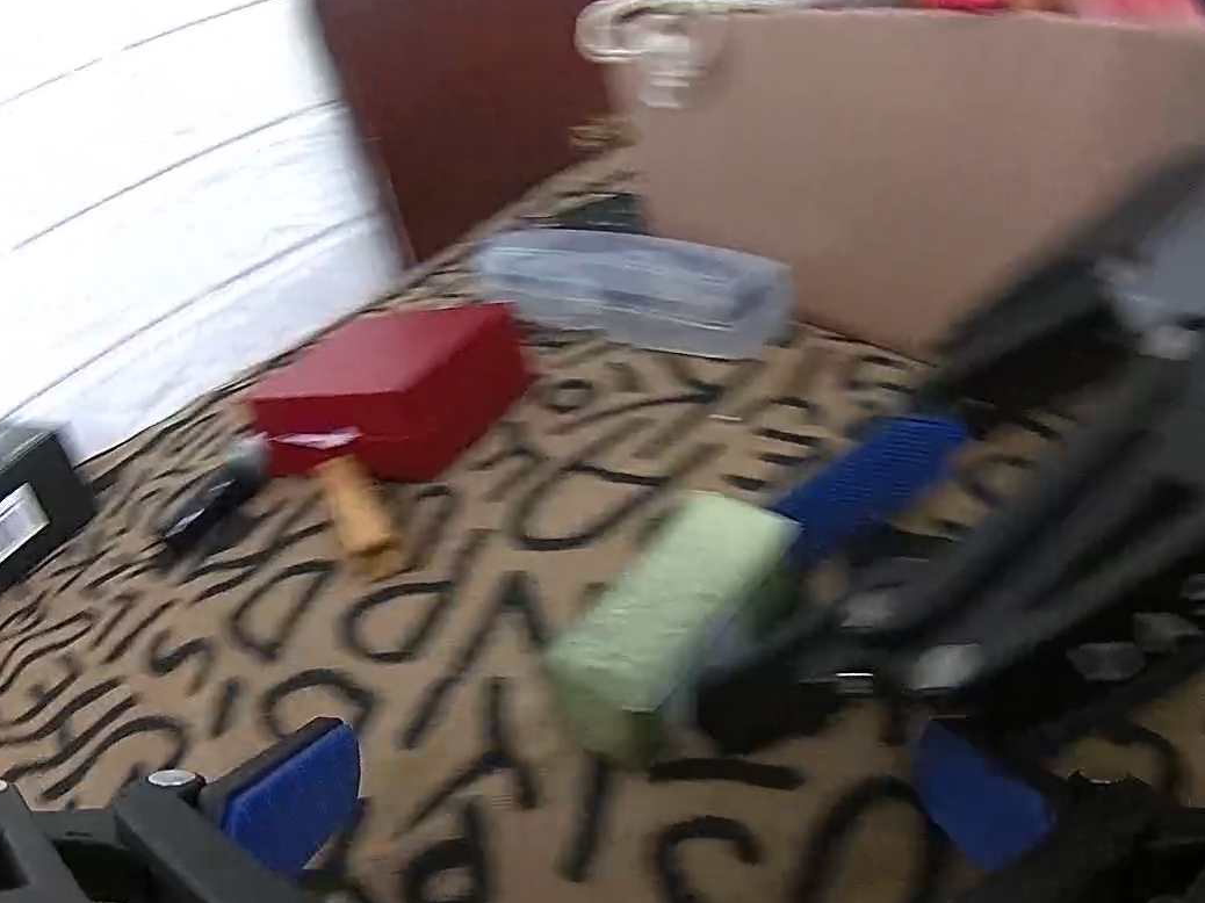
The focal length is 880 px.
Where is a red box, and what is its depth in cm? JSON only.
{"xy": [416, 383], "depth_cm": 26.5}
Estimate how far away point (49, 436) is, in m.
0.306
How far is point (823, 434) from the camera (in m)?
0.250
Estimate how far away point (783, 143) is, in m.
0.270
